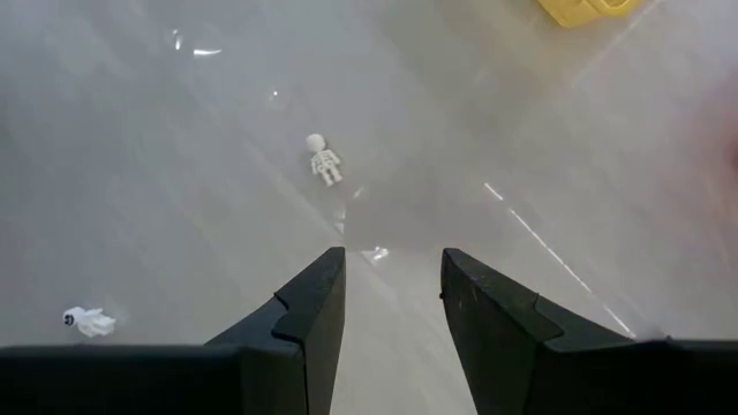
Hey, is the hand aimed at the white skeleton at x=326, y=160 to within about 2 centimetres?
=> nope
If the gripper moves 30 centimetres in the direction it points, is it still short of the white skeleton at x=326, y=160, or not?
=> nope
